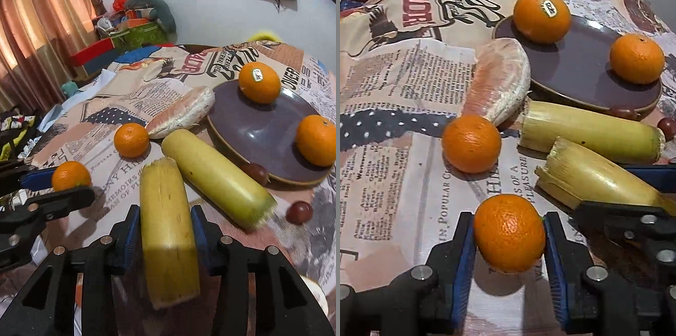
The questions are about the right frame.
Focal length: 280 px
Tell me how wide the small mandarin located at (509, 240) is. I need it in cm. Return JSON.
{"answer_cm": 2.7}
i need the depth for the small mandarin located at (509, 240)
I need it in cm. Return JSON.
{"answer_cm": 9.7}
